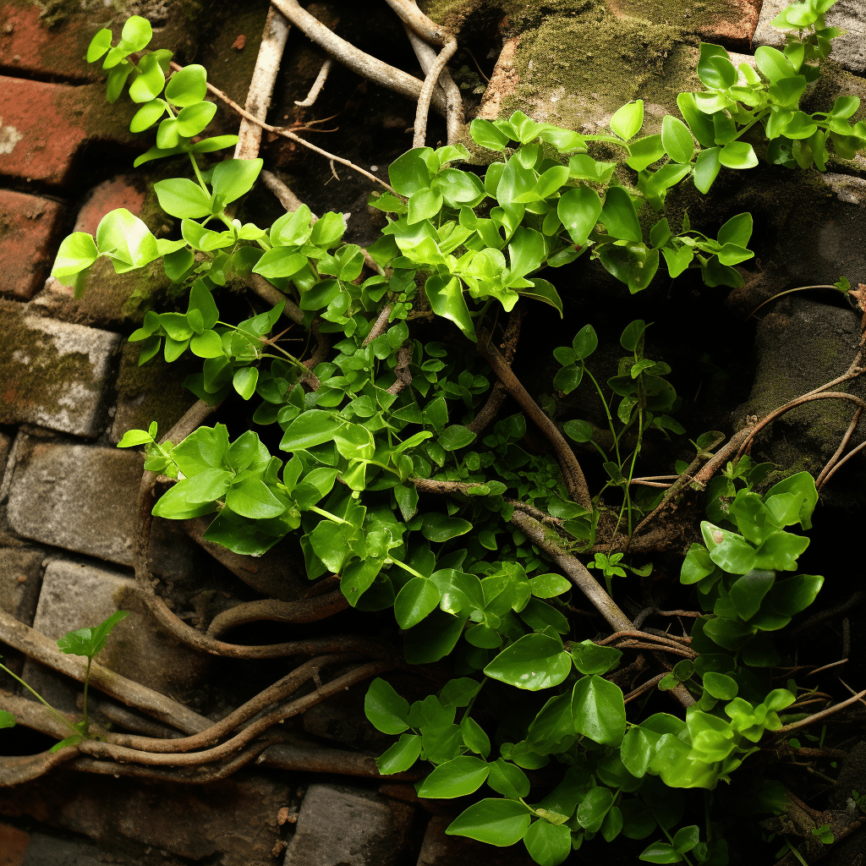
How long do you think the thin twig near (289, 134) is? (Unit: inches)
8.9
How much is the width of the weathered brick near (127, 639)? (Unit: inches)
6.2
Width across the grey brick near (76, 497), please. (Unit: inches)
4.5
Let me know the depth of the weathered brick near (127, 639). (Unit: inches)
29.7
Can you estimate how far the grey brick near (76, 497) is from the stone block near (591, 68)? (Unit: inches)
22.4
Depth to the twisting root near (239, 737), please. (Unit: inches)
27.2
